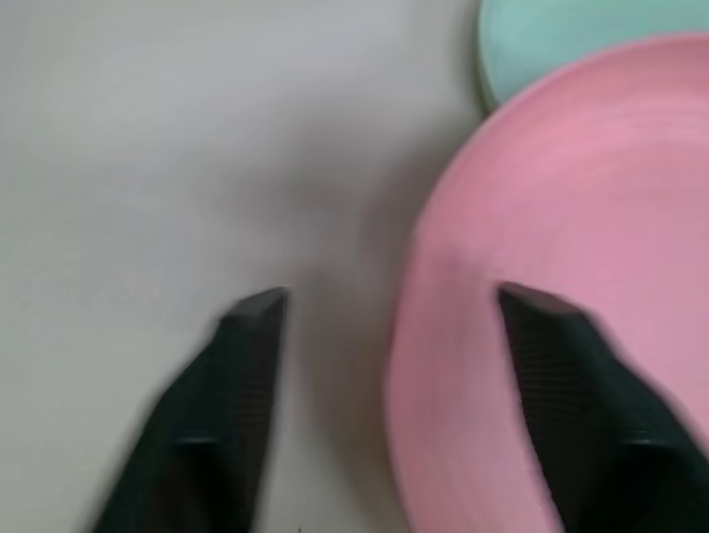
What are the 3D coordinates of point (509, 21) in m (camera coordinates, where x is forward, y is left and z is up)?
(0.204, -0.070, 0.111)

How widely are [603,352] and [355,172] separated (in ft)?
0.39

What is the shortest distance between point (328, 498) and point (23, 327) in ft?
0.35

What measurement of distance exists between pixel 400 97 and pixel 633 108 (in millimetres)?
86

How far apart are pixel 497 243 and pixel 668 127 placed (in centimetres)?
8.2

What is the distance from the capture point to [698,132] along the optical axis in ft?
0.54

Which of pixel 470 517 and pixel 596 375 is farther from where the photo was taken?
pixel 470 517

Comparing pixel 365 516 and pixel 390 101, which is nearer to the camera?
pixel 365 516

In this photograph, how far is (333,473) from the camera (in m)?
0.12

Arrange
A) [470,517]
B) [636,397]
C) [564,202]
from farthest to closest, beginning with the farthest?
[564,202] → [470,517] → [636,397]

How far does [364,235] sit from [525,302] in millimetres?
82

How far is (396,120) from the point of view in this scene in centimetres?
18.4

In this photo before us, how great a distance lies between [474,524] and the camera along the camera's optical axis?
0.11 m

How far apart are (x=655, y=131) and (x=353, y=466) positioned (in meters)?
0.15

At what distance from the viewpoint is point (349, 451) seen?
125mm

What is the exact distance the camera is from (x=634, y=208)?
16.4cm

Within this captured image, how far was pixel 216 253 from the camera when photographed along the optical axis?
15.4 centimetres

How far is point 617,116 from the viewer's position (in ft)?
0.51

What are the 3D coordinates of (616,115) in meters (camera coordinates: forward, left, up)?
(0.156, -0.090, 0.052)

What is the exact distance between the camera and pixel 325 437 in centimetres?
12.7

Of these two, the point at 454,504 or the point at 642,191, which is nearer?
the point at 454,504

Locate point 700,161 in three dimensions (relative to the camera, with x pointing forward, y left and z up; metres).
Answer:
(0.168, -0.129, 0.039)

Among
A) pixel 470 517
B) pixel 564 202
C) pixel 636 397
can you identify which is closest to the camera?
pixel 636 397
